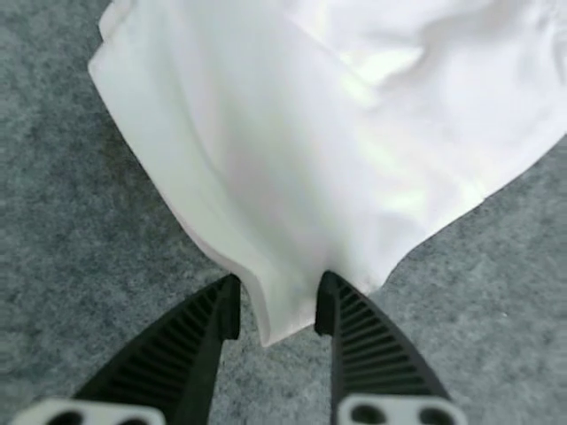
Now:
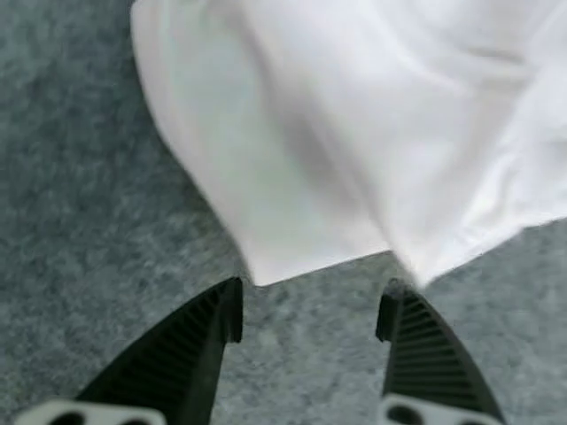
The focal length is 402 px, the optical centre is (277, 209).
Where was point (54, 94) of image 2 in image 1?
[53, 136]
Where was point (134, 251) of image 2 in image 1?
[171, 264]
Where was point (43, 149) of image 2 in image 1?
[59, 191]
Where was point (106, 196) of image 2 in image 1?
[129, 219]
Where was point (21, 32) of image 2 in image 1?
[7, 88]
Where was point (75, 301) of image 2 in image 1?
[131, 329]
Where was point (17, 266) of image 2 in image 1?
[68, 309]
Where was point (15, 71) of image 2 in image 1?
[12, 126]
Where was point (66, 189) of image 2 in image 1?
[90, 223]
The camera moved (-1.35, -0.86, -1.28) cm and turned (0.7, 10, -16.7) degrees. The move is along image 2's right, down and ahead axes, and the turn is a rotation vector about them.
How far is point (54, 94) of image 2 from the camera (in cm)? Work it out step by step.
Same point in image 1: (53, 136)
Lens distortion: small
Without the rotation = (53, 136) rotated by (-0.7, -10, 16.7) degrees = (-13, 54)
Parallax in x = -13 − 54 = -67 px
Pixels from centre = -13 − 277 = -290 px
Depth = (focal length × move right − pixels from centre × move ahead) ÷ parallax = (402 × (-1.35) − (-290) × (-1.28)) ÷ (-67) = (-542.7 − 371.2) ÷ (-67) = -913.9 ÷ (-67) = 13.6 cm
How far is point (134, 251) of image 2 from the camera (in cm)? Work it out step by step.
Same point in image 1: (171, 264)
Lens distortion: small
Without the rotation = (171, 264) rotated by (-0.7, -10, 16.7) degrees = (79, 227)
Parallax in x = 79 − 134 = -55 px
Pixels from centre = 79 − 277 = -198 px
Depth = (focal length × move right − pixels from centre × move ahead) ÷ parallax = (402 × (-1.35) − (-198) × (-1.28)) ÷ (-55) = (-542.7 − 253.44) ÷ (-55) = -796.14 ÷ (-55) = 14.5 cm
